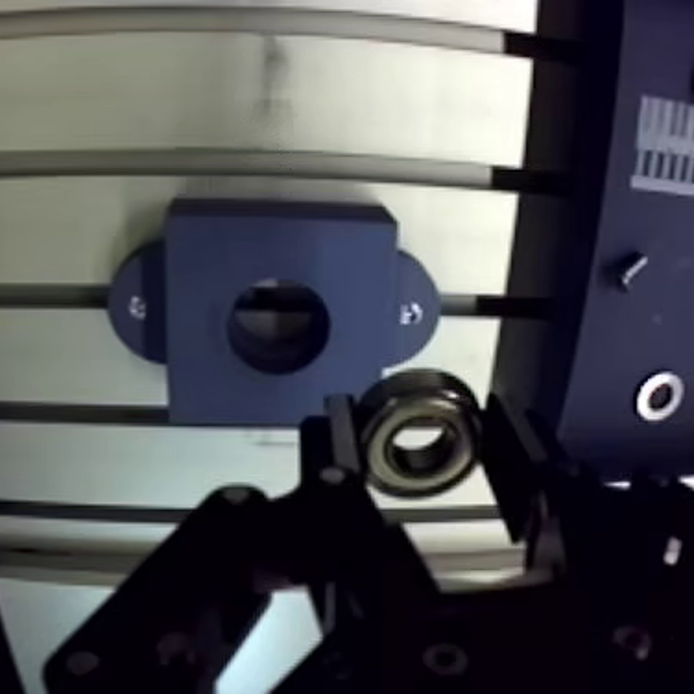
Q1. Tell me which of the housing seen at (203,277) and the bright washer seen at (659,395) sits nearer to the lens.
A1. the housing

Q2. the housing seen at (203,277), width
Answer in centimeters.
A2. 7.9 cm

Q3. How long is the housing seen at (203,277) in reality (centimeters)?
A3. 11.8 cm

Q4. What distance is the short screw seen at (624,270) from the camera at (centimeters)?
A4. 24.9 cm

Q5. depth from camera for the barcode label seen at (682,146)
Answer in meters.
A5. 0.234 m

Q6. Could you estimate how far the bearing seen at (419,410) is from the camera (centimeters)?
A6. 17.1 cm

